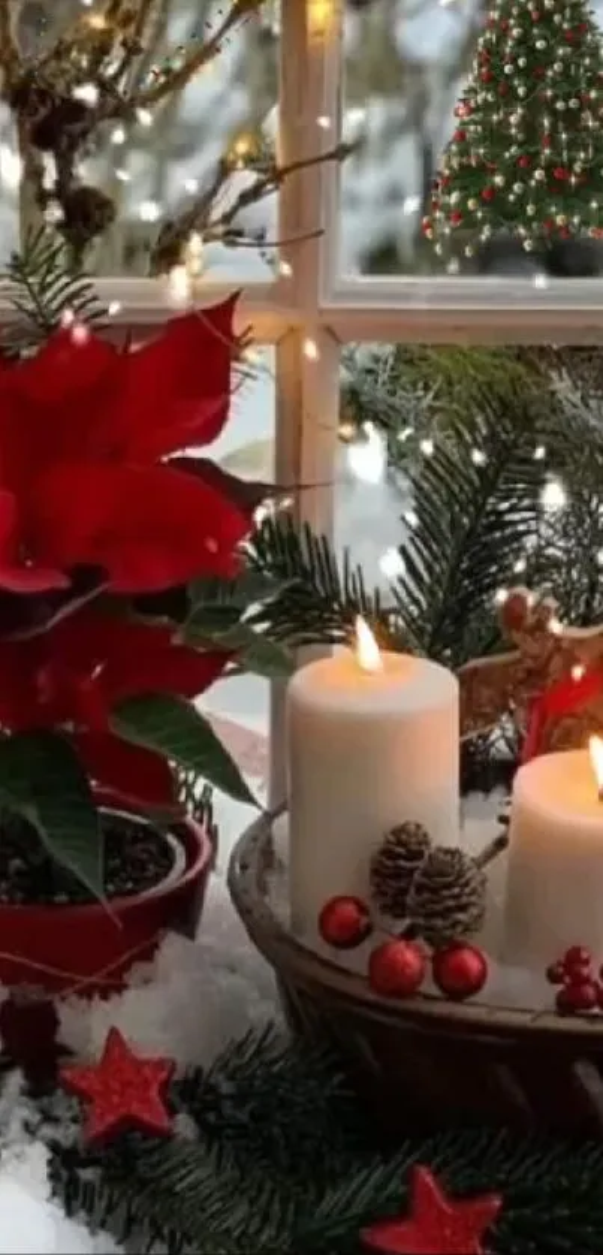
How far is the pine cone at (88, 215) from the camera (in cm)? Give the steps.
Endpoints: (83, 184), (83, 244)
Real size ~ 3.9 cm
Apparent size = 244 - 184 = 60 px
Focal length ~ 1850 px
Distance = focal length * real size / apparent size = 1850 * 3.9 / 60 = 120.2 cm
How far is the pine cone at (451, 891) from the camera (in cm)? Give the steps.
Endpoints: (439, 846), (439, 948)
Real size ~ 4.2 cm
Apparent size = 948 - 846 = 102 px
Distance = focal length * real size / apparent size = 1850 * 4.2 / 102 = 76.2 cm
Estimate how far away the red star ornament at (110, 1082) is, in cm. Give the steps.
Endpoints: (61, 1072), (173, 1072)
Real size ~ 4.4 cm
Apparent size = 173 - 61 = 112 px
Distance = focal length * real size / apparent size = 1850 * 4.4 / 112 = 72.7 cm
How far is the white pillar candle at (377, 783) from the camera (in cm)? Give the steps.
Endpoints: (313, 661), (311, 934)
Real size ~ 11.4 cm
Apparent size = sqrt((313 - 311)**2 + (934 - 661)**2) = 273 px
Distance = focal length * real size / apparent size = 1850 * 11.4 / 273 = 77.3 cm
